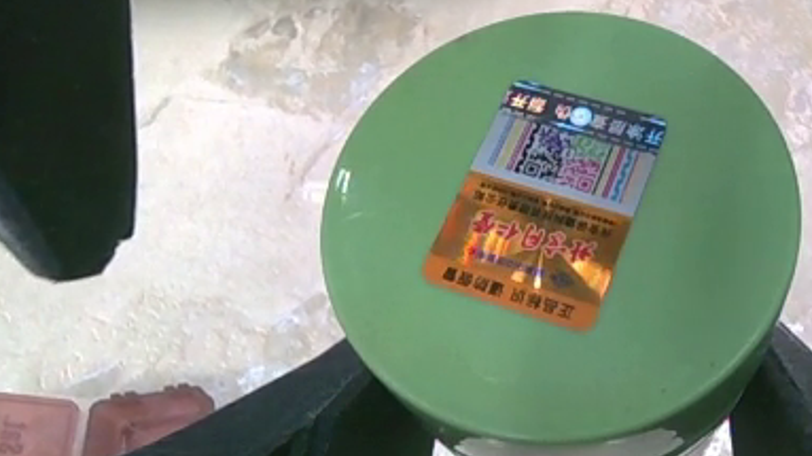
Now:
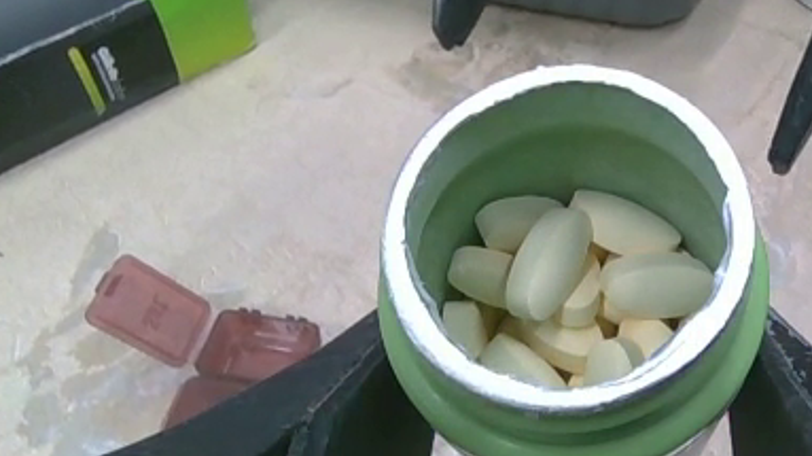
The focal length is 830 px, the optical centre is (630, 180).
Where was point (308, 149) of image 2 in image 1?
[143, 190]
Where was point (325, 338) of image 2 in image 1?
[219, 390]
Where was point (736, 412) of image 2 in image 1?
on the gripper
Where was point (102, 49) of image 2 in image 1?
out of view
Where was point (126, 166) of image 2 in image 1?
out of view
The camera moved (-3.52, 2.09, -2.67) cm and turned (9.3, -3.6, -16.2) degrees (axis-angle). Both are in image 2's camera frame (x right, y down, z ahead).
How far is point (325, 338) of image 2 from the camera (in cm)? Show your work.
In image 1: (219, 390)
Lens distortion: small
Corrected for the turn = (219, 390) rotated by (-9.3, 3.6, 16.2) degrees = (204, 409)
Disparity in x = 204 - 325 = -121 px
Pixels from centre = 204 - 630 = -426 px
Depth = (focal length · move right - pixels from centre · move ahead) / disparity = (830 · (-3.52) - (-426) · (-2.67)) / (-121) = (-2921.6 - 1137.42) / (-121) = -4059.02 / (-121) = 33.5 cm
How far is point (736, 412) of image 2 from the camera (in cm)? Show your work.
In image 1: it moves with the camera, so can't triangulate
Estimated depth ≈ 13.4 cm
